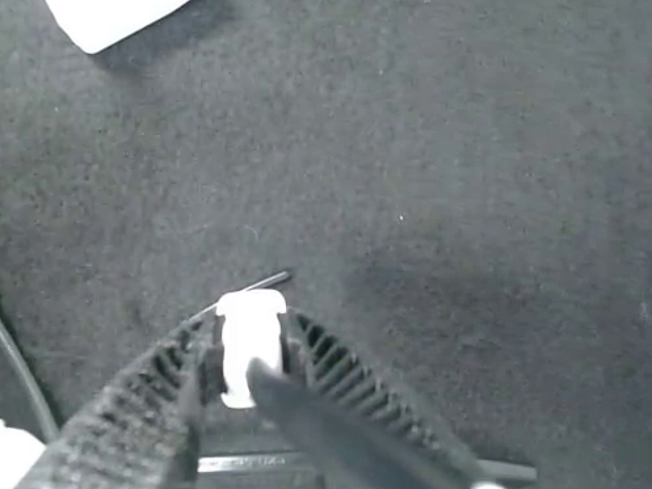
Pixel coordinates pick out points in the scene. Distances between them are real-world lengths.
How much distance lies between pixel (298,303) and pixel (55,176), point to point? No need to be exact. Reply in plain English.
Answer:
The distance is about 9 centimeters.
Is pixel (343,57) less than 42 centimeters out from the lens?
Answer:
yes
quick q: pixel (528,83) under 14 centimeters from the cam?
Answer:
no
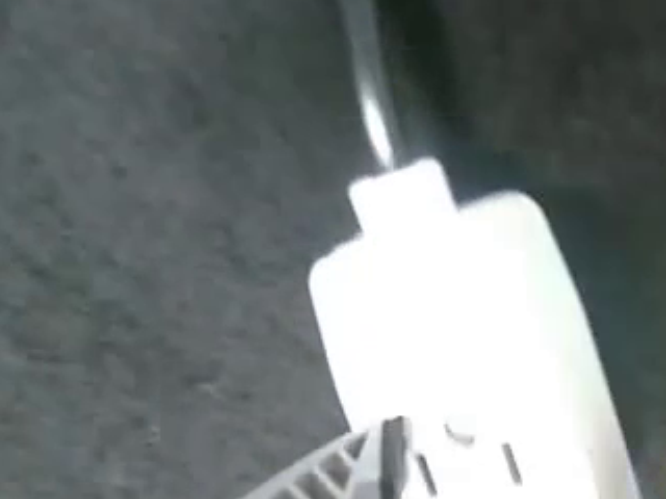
How much distance lies between pixel (642,127) and pixel (650,402), point to point? No need to be exact. Reply in plain English.
Answer:
The distance is about 4 centimeters.
Is pixel (550,352) less than 9 centimeters out from the lens?
Answer:
no
quick q: pixel (642,127) under 6 centimeters from the cam?
Answer:
no
